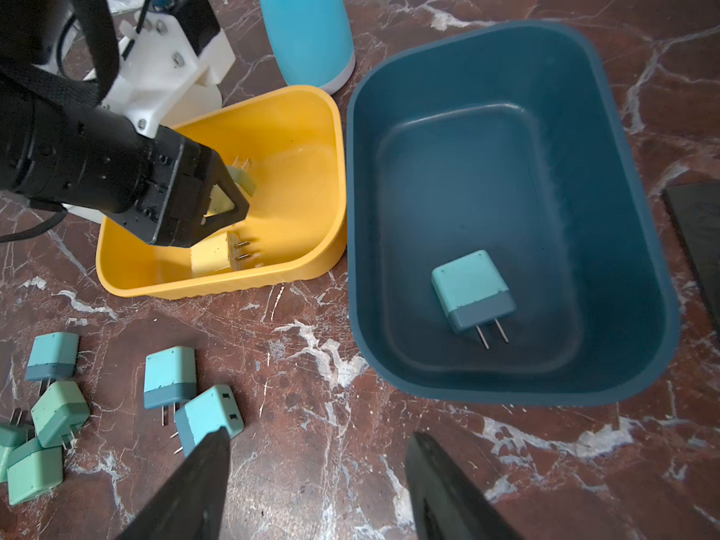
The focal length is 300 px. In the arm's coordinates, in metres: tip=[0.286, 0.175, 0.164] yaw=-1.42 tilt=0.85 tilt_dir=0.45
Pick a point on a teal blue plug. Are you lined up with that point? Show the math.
Teal blue plug: pixel (474, 293)
Spot straight below the gripper: (382, 410)
Error right in the image ≈ 0.072 m
Error up in the image ≈ 0.073 m
Image right, in the arm's axes = (cos(yaw), sin(yaw)) = (cos(-1.42), sin(-1.42)) = (0.150, -0.989)
Image up, in the arm's axes = (-sin(yaw), cos(yaw)) = (0.989, 0.150)
Move = error right · image right + error up · image up = 0.072 · (0.150, -0.989) + 0.073 · (0.989, 0.150) = (0.083, -0.060) m
Target = tip + move = (0.286, 0.175) + (0.083, -0.060) = (0.369, 0.115) m
Distance to move = √(0.083² + (-0.060)²) = 0.102 m
Lined up (within 0.02 m)? 0.102 ≥ 0.02, so no
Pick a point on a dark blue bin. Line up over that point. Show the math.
Dark blue bin: pixel (488, 152)
Spot straight below the gripper: (382, 410)
Error right in the image ≈ 0.104 m
Error up in the image ≈ 0.195 m
Image right, in the arm's axes = (cos(yaw), sin(yaw)) = (cos(-1.42), sin(-1.42)) = (0.150, -0.989)
Image up, in the arm's axes = (-sin(yaw), cos(yaw)) = (0.989, 0.150)
Move = error right · image right + error up · image up = 0.104 · (0.150, -0.989) + 0.195 · (0.989, 0.150) = (0.208, -0.074) m
Target = tip + move = (0.286, 0.175) + (0.208, -0.074) = (0.494, 0.101) m
Distance to move = √(0.208² + (-0.074)²) = 0.221 m
Lined up before the move (within 0.02 m)? 0.221 ≥ 0.02, so no
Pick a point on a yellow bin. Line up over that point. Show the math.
Yellow bin: pixel (281, 130)
Spot straight below the gripper: (382, 410)
Error right in the image ≈ -0.079 m
Error up in the image ≈ 0.245 m
Image right, in the arm's axes = (cos(yaw), sin(yaw)) = (cos(-1.42), sin(-1.42)) = (0.150, -0.989)
Image up, in the arm's axes = (-sin(yaw), cos(yaw)) = (0.989, 0.150)
Move = error right · image right + error up · image up = -0.079 · (0.150, -0.989) + 0.245 · (0.989, 0.150) = (0.230, 0.115) m
Target = tip + move = (0.286, 0.175) + (0.230, 0.115) = (0.516, 0.290) m
Distance to move = √(0.230² + 0.115²) = 0.257 m
Lined up before the move (within 0.02 m)? 0.257 ≥ 0.02, so no
